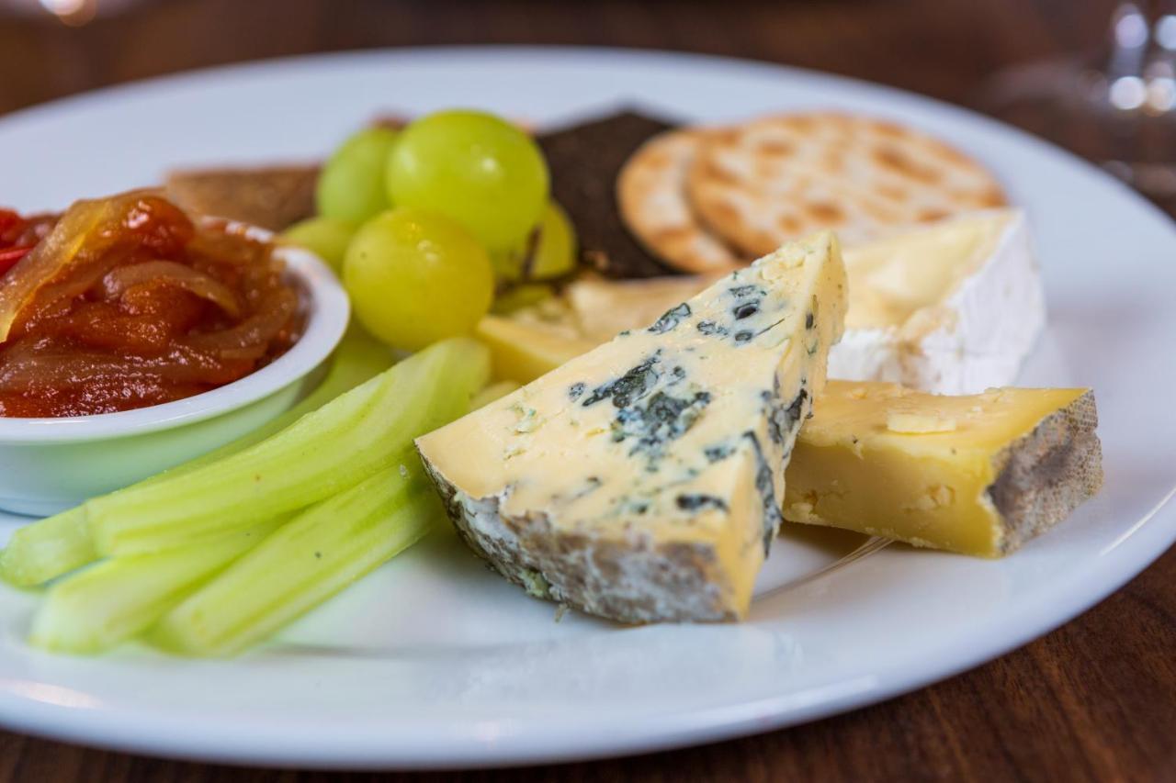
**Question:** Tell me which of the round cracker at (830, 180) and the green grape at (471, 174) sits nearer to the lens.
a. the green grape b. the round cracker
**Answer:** a

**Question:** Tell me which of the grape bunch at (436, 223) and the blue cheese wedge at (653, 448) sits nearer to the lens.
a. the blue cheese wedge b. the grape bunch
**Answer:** a

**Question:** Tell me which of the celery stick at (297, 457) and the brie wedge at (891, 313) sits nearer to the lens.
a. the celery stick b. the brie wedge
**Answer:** a

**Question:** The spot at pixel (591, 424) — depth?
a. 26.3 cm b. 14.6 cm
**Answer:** a

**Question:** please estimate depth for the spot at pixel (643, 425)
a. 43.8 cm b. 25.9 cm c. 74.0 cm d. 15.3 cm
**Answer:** b

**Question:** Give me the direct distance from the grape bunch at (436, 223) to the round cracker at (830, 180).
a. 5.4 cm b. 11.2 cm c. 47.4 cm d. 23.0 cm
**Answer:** b

